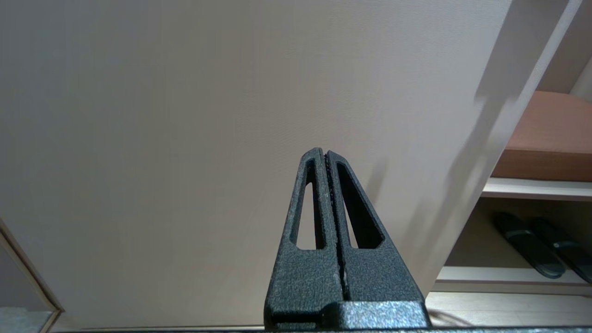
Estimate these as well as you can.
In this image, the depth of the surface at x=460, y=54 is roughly 0.44 m.
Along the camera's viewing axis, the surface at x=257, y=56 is 0.43 m out.
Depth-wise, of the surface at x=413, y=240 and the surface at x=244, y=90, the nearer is the surface at x=244, y=90.
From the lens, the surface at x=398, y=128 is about 0.51 m away.
